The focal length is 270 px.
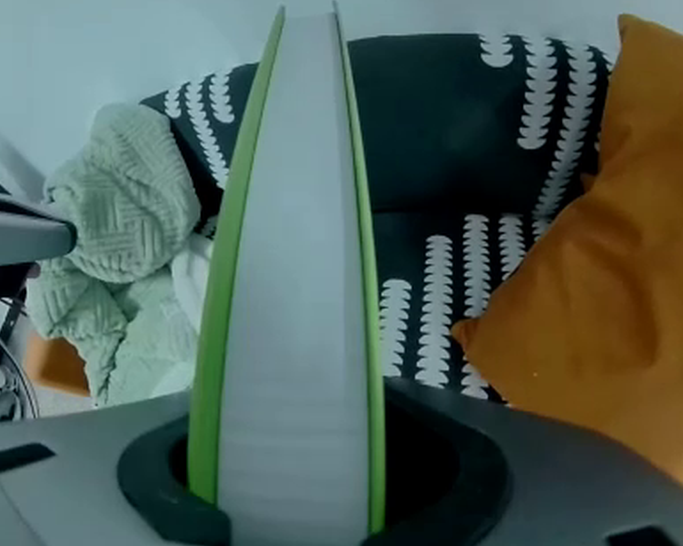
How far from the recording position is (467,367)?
377 millimetres

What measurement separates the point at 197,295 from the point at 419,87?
20.37 inches

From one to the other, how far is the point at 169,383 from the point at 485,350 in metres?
0.50

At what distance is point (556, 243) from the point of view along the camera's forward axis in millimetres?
287

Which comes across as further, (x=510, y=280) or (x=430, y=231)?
(x=430, y=231)

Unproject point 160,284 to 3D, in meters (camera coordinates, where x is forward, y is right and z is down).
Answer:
(0.481, -0.370, 0.032)

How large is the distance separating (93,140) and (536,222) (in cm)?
92.8

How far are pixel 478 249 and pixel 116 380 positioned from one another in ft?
2.48

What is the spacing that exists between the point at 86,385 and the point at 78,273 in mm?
272

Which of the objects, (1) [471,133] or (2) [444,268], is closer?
(1) [471,133]

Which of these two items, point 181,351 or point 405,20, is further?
point 181,351

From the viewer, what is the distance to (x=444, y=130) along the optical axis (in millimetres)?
382

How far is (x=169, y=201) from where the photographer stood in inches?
18.07

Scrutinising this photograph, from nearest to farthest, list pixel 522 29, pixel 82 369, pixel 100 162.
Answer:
pixel 522 29, pixel 100 162, pixel 82 369

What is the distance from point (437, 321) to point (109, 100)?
0.89m

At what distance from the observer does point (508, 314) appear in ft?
1.04

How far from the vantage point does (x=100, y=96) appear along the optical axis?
43.4 cm

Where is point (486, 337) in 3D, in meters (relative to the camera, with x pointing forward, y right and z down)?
(0.339, 0.194, 0.089)

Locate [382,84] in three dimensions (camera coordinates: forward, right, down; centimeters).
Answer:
(35.0, 6.8, -28.6)

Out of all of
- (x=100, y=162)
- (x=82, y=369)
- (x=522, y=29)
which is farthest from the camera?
(x=82, y=369)

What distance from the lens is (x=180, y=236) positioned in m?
0.48

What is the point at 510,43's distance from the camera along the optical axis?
0.28m

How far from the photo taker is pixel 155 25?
30.7cm
